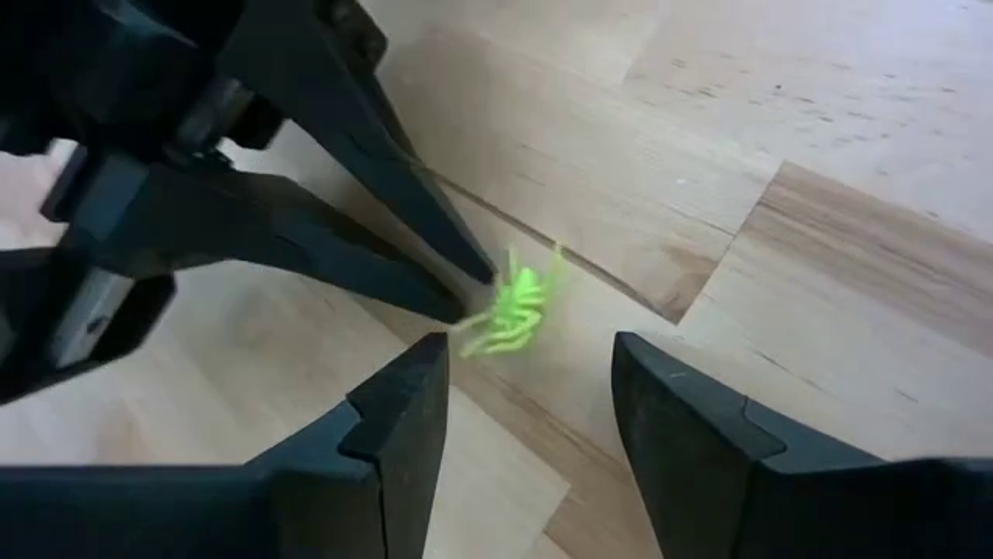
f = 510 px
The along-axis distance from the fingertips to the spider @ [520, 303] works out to 2.4 cm.
